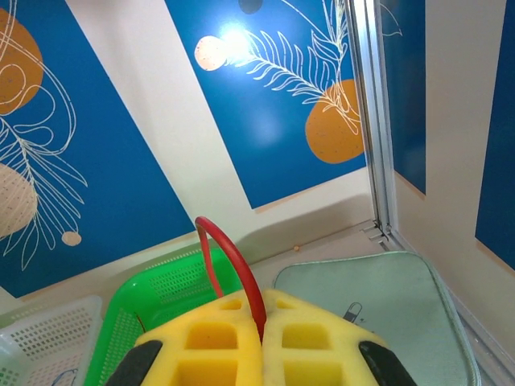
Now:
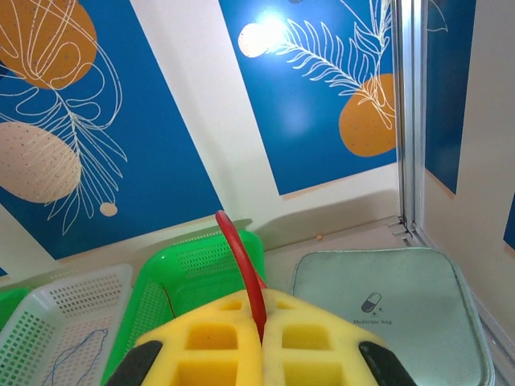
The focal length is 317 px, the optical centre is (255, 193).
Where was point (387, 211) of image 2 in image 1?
[361, 216]
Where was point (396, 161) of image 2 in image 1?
[365, 165]
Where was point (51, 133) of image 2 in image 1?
[1, 162]
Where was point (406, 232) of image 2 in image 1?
[382, 235]
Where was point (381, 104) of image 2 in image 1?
[346, 110]
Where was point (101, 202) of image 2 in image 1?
[63, 231]
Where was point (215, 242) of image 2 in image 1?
[189, 263]
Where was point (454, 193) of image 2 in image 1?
[424, 193]
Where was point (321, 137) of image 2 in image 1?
[289, 146]
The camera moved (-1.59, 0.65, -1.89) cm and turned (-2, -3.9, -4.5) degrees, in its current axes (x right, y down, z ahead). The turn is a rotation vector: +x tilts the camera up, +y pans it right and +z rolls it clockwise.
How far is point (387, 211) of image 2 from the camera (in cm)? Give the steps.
In image 1: (361, 216)
Lens distortion: small
Corrected for the turn = (361, 216) rotated by (2, 3.9, 4.5) degrees = (384, 215)
Disparity in y = 215 − 211 = 4 px, too small to triangulate
Estimated depth ≈ 72.5 cm
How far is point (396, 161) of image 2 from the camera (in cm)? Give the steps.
In image 1: (365, 165)
Lens distortion: small
Corrected for the turn = (365, 165) rotated by (2, 3.9, 4.5) degrees = (393, 163)
Disparity in x = 393 − 396 = -3 px, too small to triangulate
Estimated depth ≈ 64.9 cm
